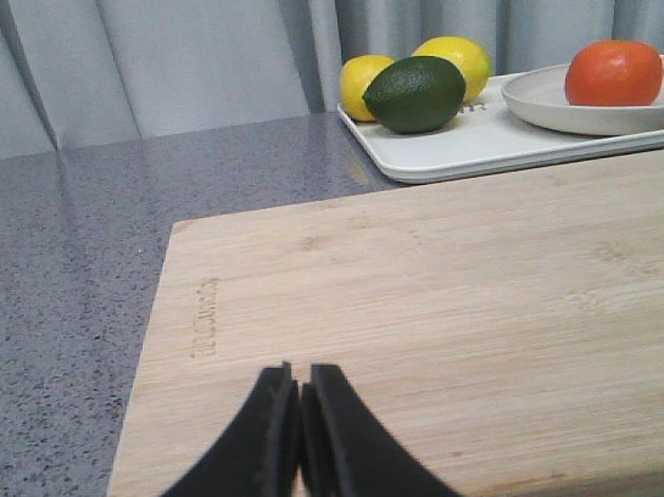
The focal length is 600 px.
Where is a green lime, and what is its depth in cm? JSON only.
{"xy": [416, 94], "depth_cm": 49.6}
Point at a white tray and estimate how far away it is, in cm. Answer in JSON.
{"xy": [486, 140], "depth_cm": 49.0}
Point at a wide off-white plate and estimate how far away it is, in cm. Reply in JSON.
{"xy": [628, 121], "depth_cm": 43.4}
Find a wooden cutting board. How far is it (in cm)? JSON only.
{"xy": [502, 313], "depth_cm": 23.7}
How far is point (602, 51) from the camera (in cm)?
47.1
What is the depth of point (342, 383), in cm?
11.2
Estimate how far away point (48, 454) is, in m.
0.220
